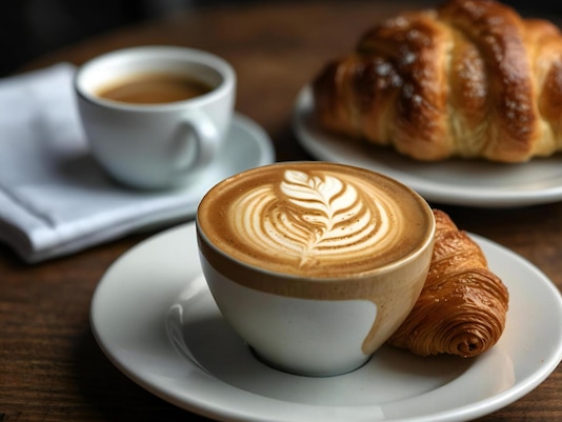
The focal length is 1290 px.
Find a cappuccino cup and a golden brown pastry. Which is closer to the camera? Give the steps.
Cappuccino cup: at (314, 261), depth ≈ 48.3 cm
Golden brown pastry: at (470, 87), depth ≈ 68.6 cm
Depths: 48.3 < 68.6
Closer: cappuccino cup
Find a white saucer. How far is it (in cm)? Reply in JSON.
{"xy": [272, 400], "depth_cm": 48.1}
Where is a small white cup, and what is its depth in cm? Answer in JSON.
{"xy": [156, 124], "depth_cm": 66.5}
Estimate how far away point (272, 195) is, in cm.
51.9
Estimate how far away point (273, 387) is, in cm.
50.4
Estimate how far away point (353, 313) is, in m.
0.482
